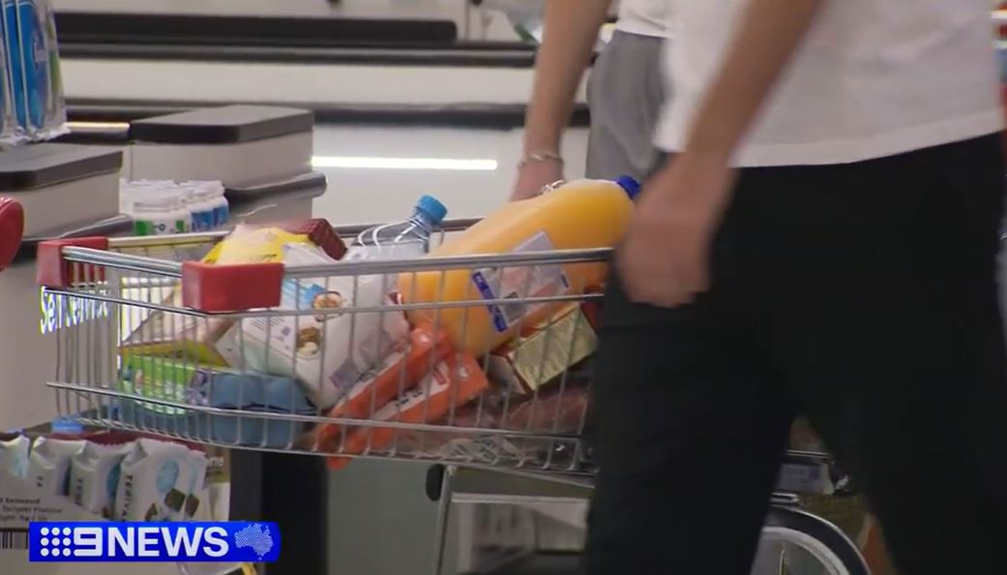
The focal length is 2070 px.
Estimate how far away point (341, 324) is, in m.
2.35
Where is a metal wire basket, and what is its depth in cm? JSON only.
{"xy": [285, 350], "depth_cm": 234.3}
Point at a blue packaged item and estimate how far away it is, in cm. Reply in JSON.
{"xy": [211, 396], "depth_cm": 236.4}
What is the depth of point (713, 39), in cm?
209.0
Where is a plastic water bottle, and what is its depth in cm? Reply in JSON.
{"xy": [400, 234], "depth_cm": 263.2}
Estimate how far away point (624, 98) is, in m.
3.06
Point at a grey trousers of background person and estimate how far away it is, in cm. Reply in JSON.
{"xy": [624, 106], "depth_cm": 305.2}
